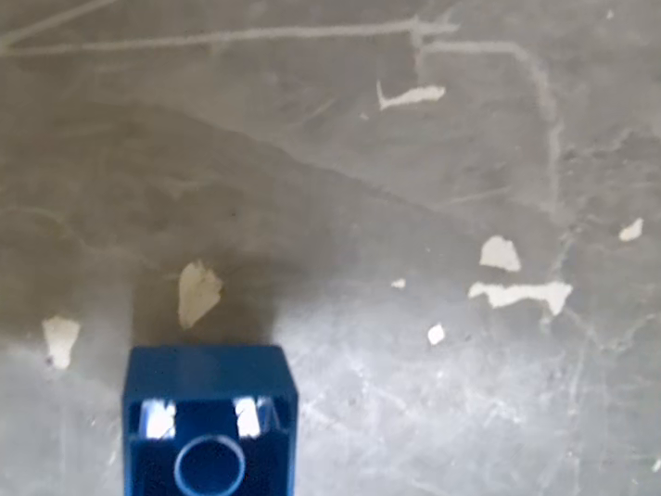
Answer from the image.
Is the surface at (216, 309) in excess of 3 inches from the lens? Yes
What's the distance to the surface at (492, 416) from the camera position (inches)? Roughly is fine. Around 6 inches
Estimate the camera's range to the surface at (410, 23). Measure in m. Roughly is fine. Around 0.12 meters
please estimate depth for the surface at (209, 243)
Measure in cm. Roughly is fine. Around 12 centimeters
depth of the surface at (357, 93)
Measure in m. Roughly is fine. Around 0.12 meters
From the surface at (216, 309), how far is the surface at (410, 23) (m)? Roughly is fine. Around 0.07 meters
